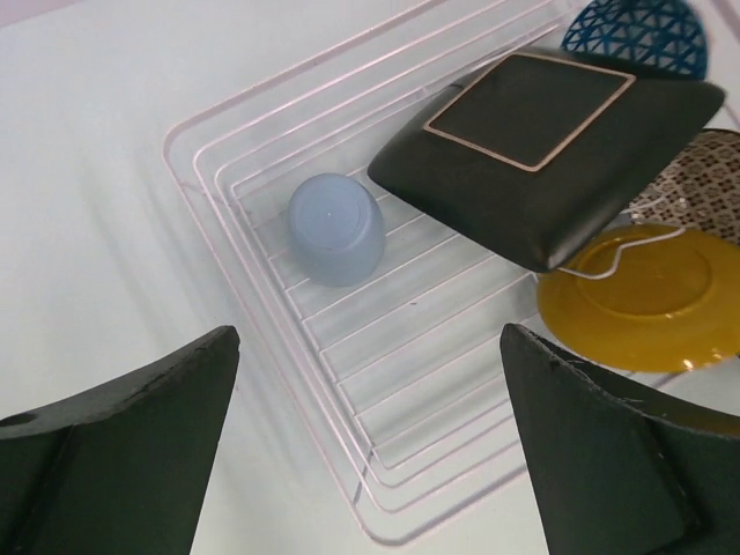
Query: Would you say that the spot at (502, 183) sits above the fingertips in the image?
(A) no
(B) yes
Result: B
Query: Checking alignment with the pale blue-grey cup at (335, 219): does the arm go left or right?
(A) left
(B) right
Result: A
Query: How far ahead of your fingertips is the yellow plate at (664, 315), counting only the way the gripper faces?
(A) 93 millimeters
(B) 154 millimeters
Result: A
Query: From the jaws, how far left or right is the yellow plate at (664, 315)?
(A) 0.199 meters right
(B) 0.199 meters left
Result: A
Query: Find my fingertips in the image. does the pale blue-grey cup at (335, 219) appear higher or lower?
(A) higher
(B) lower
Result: A
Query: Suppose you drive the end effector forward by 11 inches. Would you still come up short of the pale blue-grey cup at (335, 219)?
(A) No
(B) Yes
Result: A
